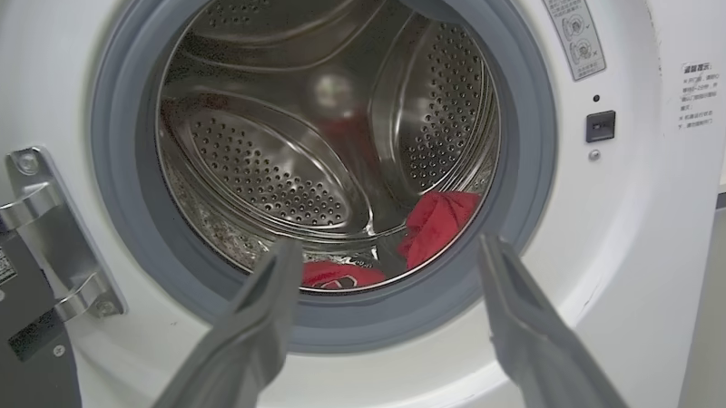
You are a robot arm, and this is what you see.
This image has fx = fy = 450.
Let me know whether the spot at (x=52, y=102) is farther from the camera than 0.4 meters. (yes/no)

No

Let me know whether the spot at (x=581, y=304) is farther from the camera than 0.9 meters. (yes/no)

No

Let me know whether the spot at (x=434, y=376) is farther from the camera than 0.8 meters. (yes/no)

No

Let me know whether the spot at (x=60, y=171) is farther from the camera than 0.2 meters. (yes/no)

Yes

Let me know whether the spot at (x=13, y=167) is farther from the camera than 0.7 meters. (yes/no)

No

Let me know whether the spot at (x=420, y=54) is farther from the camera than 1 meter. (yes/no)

No

